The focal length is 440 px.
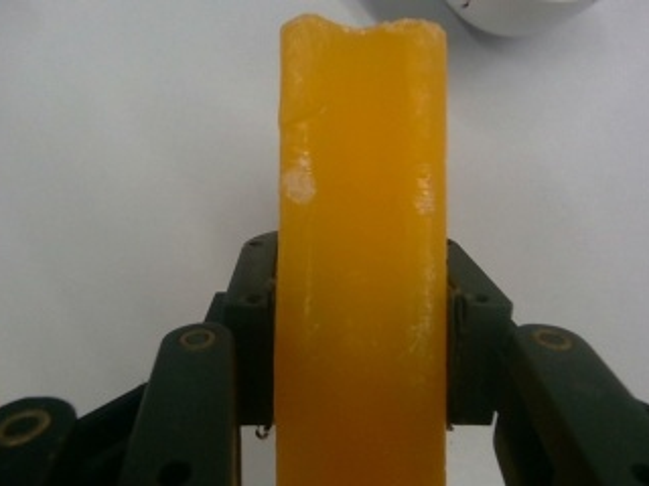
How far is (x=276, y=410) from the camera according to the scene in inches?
3.13

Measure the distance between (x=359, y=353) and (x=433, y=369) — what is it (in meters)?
0.01

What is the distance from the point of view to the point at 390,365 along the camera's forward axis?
76 millimetres

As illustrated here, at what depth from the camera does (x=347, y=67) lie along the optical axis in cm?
7.8

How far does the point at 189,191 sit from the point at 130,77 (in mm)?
62

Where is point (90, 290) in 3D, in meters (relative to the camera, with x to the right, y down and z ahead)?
(-0.103, 0.021, 0.189)

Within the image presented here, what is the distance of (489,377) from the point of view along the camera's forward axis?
0.08 meters

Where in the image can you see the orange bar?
(362, 252)

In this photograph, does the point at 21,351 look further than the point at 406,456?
Yes

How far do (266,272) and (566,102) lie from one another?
0.598 feet

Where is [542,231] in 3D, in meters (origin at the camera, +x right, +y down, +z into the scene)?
(0.095, -0.005, 0.196)

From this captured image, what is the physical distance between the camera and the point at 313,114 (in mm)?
77

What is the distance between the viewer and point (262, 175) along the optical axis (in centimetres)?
19.7

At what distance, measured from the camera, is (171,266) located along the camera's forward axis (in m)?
0.19

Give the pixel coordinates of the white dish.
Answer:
(477, 11)

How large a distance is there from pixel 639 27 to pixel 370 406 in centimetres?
23.4

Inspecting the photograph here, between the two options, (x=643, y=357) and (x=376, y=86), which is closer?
(x=376, y=86)

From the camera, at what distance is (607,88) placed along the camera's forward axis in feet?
0.68

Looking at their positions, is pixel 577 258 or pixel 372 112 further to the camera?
pixel 577 258
